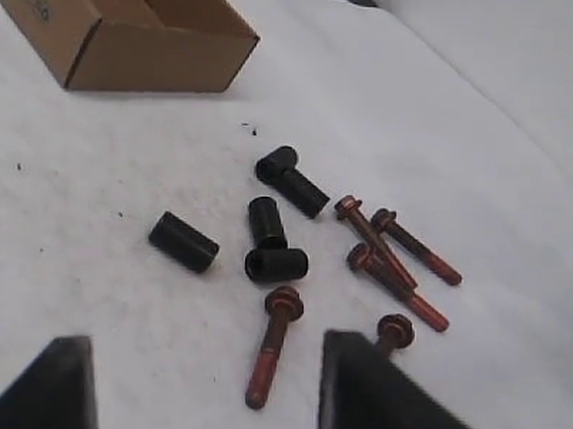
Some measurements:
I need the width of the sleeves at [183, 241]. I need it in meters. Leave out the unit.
0.018
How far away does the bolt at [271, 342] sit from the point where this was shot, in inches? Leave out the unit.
13.0
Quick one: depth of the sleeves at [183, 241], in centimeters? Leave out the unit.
34.5
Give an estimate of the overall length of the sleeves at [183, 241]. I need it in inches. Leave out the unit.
1.3
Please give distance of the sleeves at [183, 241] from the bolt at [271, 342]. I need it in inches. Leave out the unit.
2.5
